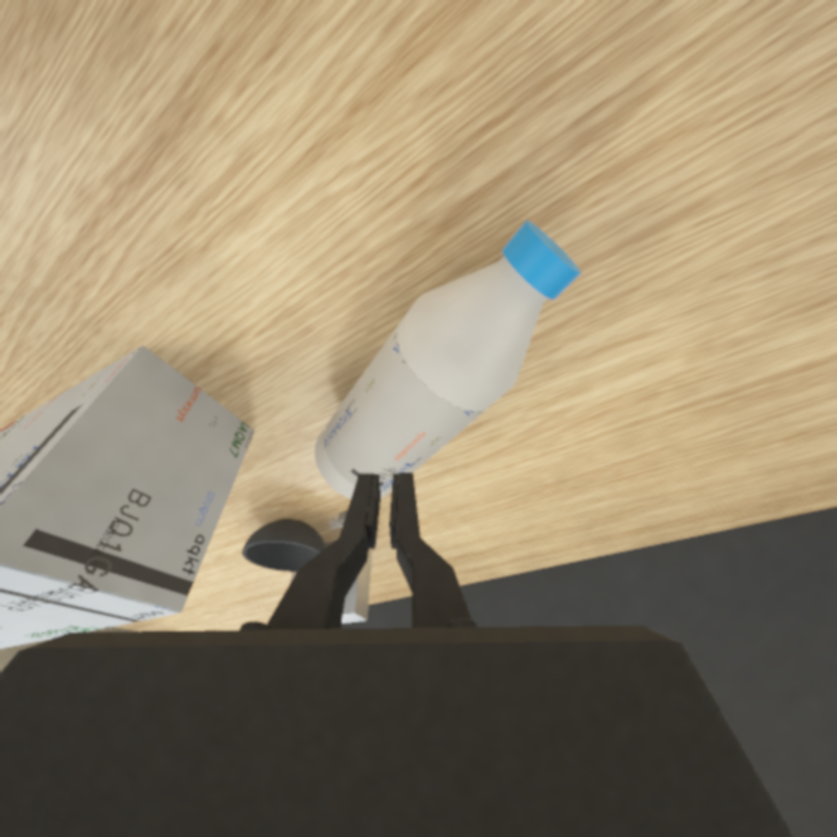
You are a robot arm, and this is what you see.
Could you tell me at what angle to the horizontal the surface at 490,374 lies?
29°
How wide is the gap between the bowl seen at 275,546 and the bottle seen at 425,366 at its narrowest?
15 cm
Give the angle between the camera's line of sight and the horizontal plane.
43°
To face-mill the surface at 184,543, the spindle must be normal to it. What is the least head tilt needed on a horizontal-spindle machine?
0°
